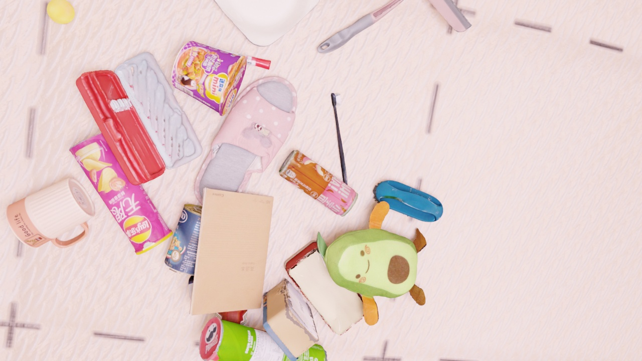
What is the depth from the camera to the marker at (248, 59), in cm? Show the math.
Opposite edges: (216, 50), (270, 62)
Real size parallel to the image plane ≈ 10.0 cm
Apparent size = √((270 − 216)² + (62 − 50)²) = 55 px
Focal length ≈ 460 px
Depth = focal length × real size / apparent size = 460 × 10.0 / 55 = 83.6 cm
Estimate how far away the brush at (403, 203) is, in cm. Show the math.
Opposite edges: (374, 187), (442, 214)
Real size parallel to the image plane ≈ 14.0 cm
Apparent size = √((442 − 374)² + (214 − 187)²) = 73 px
Depth = focal length × real size / apparent size = 460 × 14.0 / 73 = 88.2 cm
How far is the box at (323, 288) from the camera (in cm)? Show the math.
Opposite edges: (296, 252), (353, 325)
Real size parallel to the image plane ≈ 17.6 cm
Apparent size = √((353 − 296)² + (325 − 252)²) = 93 px
Depth = focal length × real size / apparent size = 460 × 17.6 / 93 = 87.1 cm
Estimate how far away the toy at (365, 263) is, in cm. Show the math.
Opposite edges: (374, 207), (424, 303)
Real size parallel to the image plane ≈ 20.1 cm
Apparent size = √((424 − 374)² + (303 − 207)²) = 108 px
Depth = focal length × real size / apparent size = 460 × 20.1 / 108 = 85.6 cm
